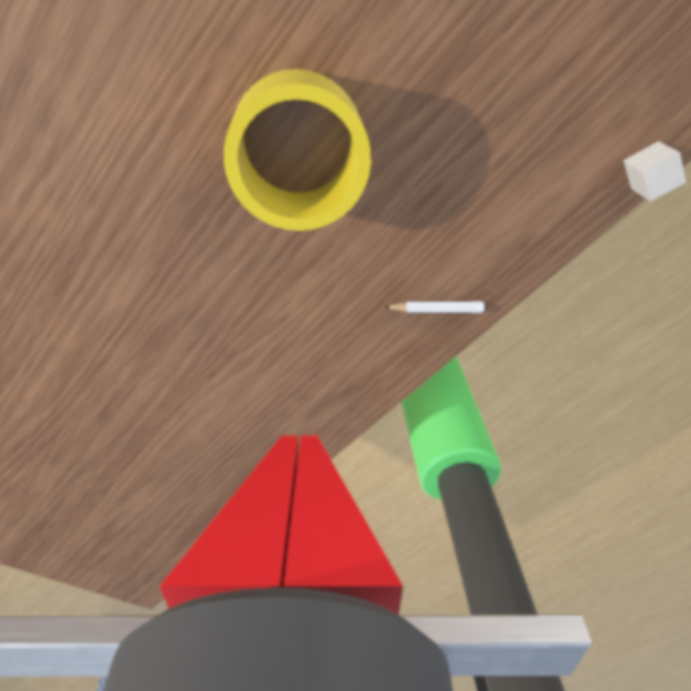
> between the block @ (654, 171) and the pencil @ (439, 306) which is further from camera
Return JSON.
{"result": "pencil"}
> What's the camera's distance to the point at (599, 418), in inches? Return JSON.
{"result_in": 63.6}
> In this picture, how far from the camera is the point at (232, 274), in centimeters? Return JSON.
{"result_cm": 42.3}
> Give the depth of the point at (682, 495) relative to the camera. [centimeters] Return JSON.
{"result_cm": 190.0}
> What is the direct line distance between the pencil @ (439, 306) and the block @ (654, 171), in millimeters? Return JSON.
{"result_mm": 184}
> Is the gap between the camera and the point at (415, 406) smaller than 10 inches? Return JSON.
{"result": false}
